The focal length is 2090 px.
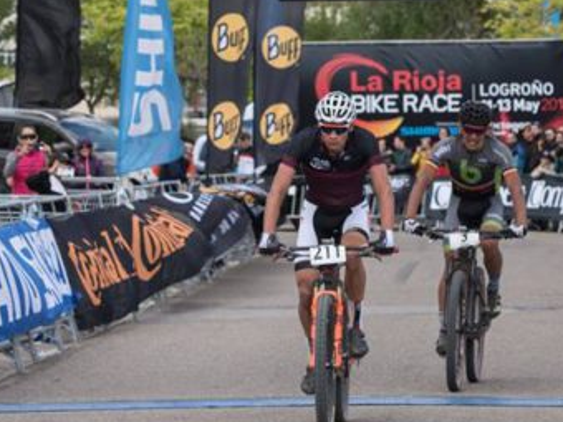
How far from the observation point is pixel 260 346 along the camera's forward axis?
56.9 feet

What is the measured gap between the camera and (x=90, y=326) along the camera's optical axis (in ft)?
61.4

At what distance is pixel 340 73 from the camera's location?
4413cm

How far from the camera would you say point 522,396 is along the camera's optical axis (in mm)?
13735

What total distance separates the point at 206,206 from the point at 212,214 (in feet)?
1.35

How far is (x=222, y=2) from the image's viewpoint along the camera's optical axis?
30.7 meters

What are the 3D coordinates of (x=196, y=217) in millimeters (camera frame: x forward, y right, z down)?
(25355, -1030, 79)

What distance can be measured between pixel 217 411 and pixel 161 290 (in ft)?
30.3

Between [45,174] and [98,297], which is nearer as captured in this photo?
[98,297]

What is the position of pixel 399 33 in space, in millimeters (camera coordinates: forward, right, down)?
(64695, 3671, -5496)

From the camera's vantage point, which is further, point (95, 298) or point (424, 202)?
point (424, 202)

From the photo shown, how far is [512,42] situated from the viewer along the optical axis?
1718 inches

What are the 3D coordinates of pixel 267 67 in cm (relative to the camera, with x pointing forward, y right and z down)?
(3275, -22, -226)

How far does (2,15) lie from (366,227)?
6575 centimetres

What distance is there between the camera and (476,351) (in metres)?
14.7

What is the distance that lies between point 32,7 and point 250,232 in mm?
9430

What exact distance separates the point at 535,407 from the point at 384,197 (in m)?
1.65

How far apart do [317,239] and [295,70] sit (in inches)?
787

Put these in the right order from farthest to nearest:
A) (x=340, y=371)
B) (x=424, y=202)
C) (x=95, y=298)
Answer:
1. (x=424, y=202)
2. (x=95, y=298)
3. (x=340, y=371)

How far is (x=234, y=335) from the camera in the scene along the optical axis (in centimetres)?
1851

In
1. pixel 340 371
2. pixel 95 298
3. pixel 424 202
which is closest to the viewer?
pixel 340 371

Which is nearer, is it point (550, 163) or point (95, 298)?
point (95, 298)

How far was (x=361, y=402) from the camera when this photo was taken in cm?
1348
